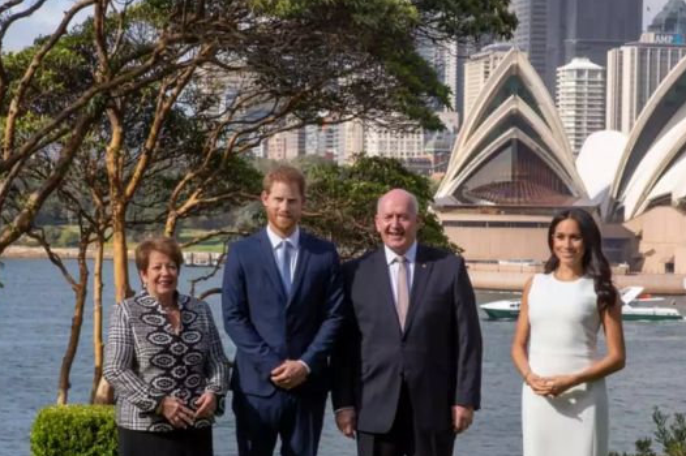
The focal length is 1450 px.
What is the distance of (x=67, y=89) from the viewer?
13057 mm

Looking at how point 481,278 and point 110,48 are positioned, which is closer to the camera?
point 110,48

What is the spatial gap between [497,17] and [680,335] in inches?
1489

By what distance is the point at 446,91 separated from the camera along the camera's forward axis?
12572 millimetres

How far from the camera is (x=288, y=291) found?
488 centimetres

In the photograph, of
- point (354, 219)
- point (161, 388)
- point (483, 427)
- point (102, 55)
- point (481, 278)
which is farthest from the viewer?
point (481, 278)

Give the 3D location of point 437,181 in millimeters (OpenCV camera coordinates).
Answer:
(5119, -2506, 78443)

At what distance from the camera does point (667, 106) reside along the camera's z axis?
62.6m

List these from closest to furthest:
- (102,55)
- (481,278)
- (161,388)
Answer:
(161,388) → (102,55) → (481,278)

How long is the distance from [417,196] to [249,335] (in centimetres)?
861

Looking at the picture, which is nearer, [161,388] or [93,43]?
[161,388]

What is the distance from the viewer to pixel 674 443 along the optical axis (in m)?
10.1

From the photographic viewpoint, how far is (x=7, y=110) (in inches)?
530

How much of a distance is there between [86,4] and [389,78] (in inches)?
119

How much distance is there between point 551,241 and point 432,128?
7649 mm

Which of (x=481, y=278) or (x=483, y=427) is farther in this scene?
(x=481, y=278)

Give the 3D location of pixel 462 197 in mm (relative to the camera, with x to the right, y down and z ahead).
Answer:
(5437, -1396, 65992)

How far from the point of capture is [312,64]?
10762 mm

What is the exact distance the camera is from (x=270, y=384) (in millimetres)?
4810

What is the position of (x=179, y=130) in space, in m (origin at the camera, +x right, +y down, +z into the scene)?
(-1.60, -0.95, 14.22)

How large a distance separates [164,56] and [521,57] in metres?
48.3

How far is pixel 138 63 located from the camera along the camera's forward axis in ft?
38.8

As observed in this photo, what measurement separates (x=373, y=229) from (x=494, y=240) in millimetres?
57677
